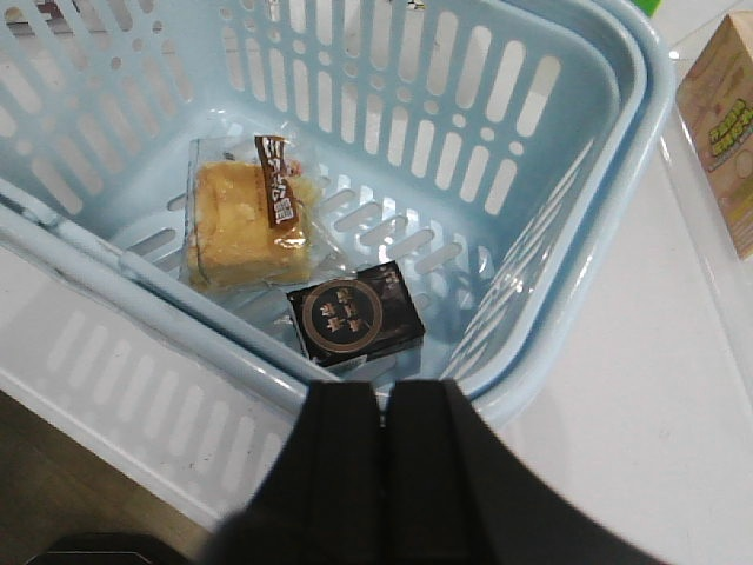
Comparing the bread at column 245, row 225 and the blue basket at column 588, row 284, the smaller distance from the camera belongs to the blue basket.
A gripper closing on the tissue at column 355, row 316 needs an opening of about 2.9 in.
